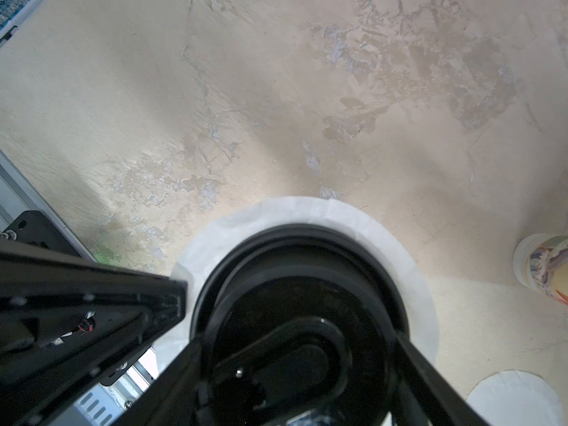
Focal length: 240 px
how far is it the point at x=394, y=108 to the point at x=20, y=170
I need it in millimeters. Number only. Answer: 439
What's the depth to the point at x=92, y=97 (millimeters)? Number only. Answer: 291
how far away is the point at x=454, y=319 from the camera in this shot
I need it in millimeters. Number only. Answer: 270
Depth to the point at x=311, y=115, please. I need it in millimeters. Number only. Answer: 273
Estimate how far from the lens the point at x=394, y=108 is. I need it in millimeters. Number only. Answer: 265
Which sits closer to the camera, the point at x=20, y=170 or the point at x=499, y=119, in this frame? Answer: point at x=499, y=119
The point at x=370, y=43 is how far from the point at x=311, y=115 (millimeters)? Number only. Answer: 101
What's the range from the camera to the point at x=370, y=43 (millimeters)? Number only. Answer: 264
